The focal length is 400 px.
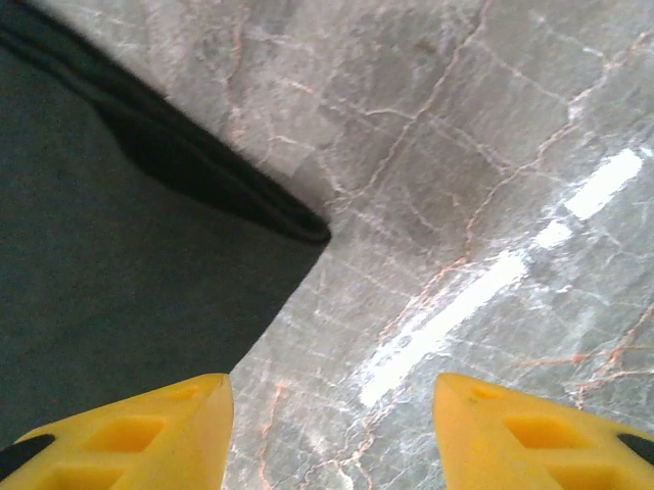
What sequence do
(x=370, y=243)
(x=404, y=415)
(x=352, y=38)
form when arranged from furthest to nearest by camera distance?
(x=404, y=415) > (x=370, y=243) > (x=352, y=38)

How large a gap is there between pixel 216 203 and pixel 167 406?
0.222 feet

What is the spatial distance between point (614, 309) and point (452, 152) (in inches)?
2.65

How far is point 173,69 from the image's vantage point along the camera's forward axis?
0.365 ft

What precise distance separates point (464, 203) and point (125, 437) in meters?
0.096

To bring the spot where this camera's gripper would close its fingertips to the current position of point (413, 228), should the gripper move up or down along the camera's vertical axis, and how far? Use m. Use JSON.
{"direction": "up", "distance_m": 0.039}

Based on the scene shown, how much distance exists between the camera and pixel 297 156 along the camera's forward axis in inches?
4.52

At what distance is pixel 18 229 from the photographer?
14.4 centimetres

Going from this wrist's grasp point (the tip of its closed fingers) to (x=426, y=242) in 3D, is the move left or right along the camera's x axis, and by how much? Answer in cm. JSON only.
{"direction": "right", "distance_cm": 2.8}

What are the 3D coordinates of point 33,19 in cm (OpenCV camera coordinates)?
(-8.4, -6.3, 11.2)

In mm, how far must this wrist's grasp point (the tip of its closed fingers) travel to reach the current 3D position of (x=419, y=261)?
48

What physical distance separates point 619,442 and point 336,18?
10.4 cm

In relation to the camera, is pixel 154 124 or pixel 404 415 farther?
pixel 404 415

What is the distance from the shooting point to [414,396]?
14.2cm

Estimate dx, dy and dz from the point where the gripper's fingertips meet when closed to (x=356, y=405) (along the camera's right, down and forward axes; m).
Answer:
(0.009, 0.026, 0.056)

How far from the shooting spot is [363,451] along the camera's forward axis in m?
0.159

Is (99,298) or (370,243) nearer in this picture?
(370,243)

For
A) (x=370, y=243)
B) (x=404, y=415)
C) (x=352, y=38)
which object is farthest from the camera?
(x=404, y=415)

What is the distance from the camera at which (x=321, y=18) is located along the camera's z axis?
9.9cm

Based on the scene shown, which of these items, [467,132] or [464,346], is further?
[464,346]

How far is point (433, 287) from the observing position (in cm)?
12.4

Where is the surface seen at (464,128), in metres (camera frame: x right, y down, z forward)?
(0.035, -0.030, 0.103)

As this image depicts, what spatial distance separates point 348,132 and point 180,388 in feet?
0.247

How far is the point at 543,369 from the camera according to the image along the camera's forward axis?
0.128 meters

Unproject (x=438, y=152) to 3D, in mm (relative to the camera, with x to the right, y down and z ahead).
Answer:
(29, -24, 107)

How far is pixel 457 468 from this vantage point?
7.8 centimetres

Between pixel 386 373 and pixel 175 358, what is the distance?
82 millimetres
